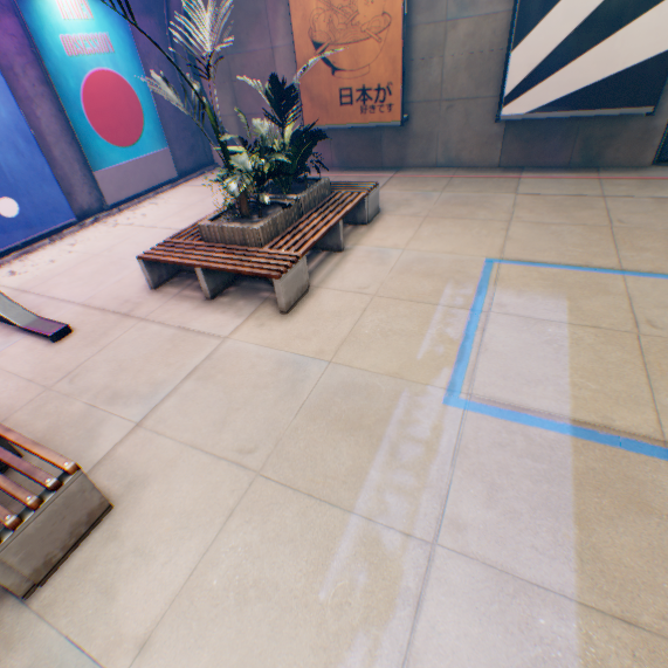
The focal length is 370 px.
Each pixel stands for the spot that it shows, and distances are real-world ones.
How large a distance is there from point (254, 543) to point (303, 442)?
93 cm

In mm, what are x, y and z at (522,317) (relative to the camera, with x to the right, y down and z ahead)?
(2256, -192, 4614)

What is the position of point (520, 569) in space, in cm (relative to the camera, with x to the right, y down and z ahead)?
(121, 154, 249)

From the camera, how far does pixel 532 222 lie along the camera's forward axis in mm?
6746

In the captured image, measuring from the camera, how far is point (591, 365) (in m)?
3.89

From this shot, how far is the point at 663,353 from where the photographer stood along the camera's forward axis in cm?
393

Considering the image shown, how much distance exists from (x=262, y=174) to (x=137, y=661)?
211 inches

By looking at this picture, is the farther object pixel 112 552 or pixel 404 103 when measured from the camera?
pixel 404 103

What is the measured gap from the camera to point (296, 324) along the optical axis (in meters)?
4.92

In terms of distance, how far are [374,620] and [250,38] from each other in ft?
41.5

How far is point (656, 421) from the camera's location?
10.8ft

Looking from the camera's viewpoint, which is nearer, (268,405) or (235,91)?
(268,405)

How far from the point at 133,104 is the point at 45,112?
230cm

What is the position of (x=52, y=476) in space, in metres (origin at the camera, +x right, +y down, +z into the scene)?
(-2.04, 1.03, 2.61)

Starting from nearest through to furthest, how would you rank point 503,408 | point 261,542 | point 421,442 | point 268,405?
point 261,542 → point 421,442 → point 503,408 → point 268,405

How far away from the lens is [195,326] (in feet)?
16.7

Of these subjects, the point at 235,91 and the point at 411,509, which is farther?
the point at 235,91

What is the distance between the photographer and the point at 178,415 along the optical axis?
3808 mm

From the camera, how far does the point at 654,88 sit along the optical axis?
707 cm

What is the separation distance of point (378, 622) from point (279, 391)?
7.24ft

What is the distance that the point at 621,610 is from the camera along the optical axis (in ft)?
7.50

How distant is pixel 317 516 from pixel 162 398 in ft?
7.31

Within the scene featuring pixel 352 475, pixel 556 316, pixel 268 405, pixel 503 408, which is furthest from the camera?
pixel 556 316
